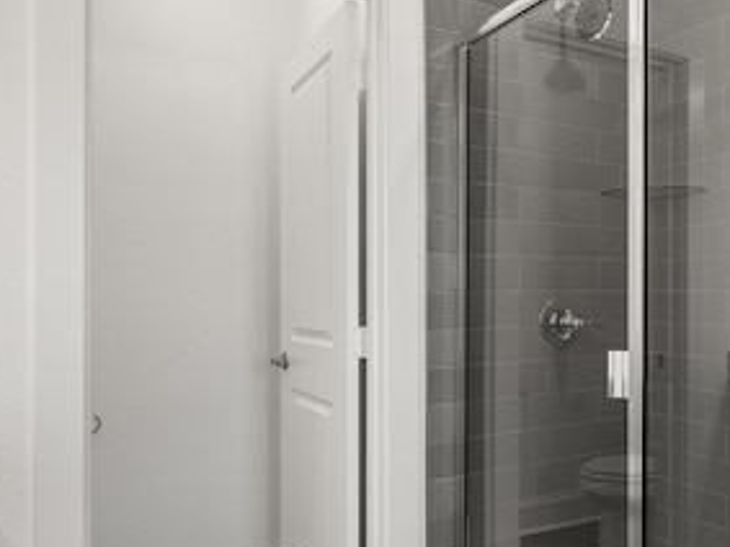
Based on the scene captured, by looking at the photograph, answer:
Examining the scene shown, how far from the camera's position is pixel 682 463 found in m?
1.52

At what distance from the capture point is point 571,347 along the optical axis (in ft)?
5.94

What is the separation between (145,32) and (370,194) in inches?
50.3

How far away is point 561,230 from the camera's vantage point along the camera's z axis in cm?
185

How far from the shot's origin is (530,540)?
1950 mm

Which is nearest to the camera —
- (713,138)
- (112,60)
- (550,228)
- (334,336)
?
(713,138)

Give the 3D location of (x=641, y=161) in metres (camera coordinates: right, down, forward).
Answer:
(0.64, -0.26, 1.56)

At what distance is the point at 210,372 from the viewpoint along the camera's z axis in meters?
2.87

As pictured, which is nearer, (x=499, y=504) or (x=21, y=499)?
(x=21, y=499)

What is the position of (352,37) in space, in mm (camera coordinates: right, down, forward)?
(-22, -695, 2160)

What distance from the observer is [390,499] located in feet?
6.55

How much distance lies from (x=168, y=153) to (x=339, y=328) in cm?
110

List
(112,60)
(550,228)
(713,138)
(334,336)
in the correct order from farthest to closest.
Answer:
(112,60), (334,336), (550,228), (713,138)

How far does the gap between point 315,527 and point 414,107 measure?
140 centimetres

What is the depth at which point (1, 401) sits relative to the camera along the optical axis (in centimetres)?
162

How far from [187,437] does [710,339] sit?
2013 mm

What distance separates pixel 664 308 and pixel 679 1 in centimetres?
68

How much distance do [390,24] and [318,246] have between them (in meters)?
0.74

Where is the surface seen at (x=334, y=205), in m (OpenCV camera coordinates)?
(-0.08, -0.21, 2.27)

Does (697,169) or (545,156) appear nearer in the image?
(697,169)

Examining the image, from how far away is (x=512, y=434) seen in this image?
2.00 m

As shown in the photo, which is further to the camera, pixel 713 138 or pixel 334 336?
pixel 334 336

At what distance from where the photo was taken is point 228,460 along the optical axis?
2.88 metres
